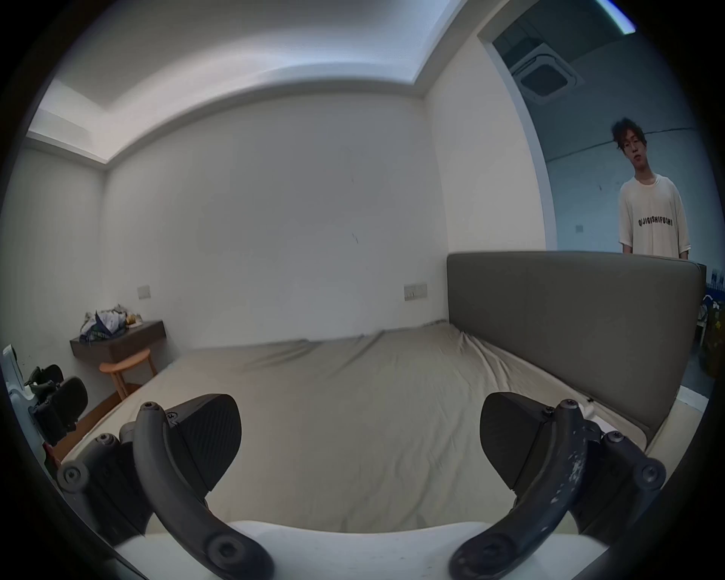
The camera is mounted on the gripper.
Out of the spot at <316, 318> and the spot at <482, 269>, which is closer in?

spot at <482, 269>

Who is nearer to the camera, the spot at <346, 439> or the spot at <207, 174>?

spot at <346, 439>

distance from camera to the spot at <238, 139> (millimeters)? No need to be exact. Just the number.

1145

How far does the camera sit from the spot at <306, 288> (millimeters)? No need to be exact. Just the number.

1384

Estimate the real-world distance between the spot at <207, 174> and the spot at <482, 269>. I need it in millimeters. No need to be exact. Just the number.

1949

How far back from the lens is the spot at <425, 294> (millimeters)? No need to be exact. Just the number.

1520

